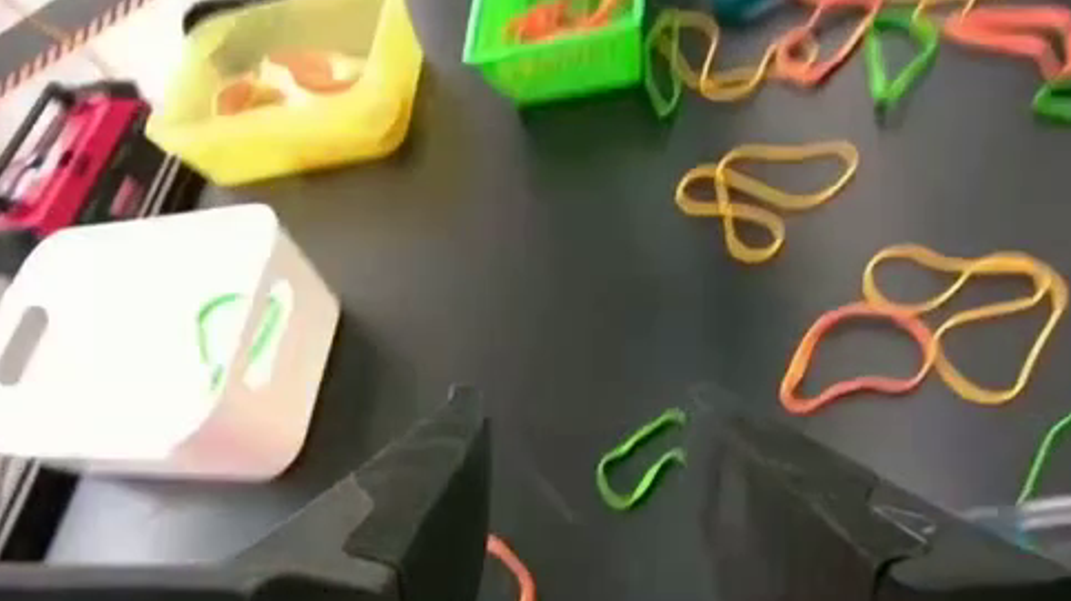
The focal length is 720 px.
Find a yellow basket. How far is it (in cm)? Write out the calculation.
Pixel: (349, 18)
Edges: (149, 125), (421, 52)
Apparent size = sqrt((421 - 149)^2 + (125 - 52)^2) = 282 px
Real size ≈ 20.5 cm
Distance from the camera = focal length * real size / apparent size = 720 * 20.5 / 282 = 52.3 cm
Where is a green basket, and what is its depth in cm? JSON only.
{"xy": [586, 63], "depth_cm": 44.5}
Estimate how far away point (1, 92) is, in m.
2.742
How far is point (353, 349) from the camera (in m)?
0.432
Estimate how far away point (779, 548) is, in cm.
7.5
